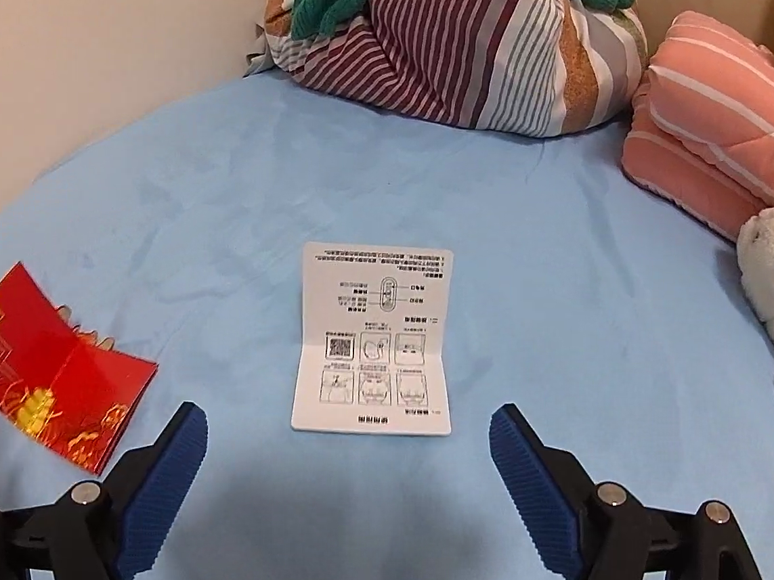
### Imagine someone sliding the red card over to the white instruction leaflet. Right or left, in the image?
Right.

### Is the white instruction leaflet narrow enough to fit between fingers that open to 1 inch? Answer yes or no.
No.

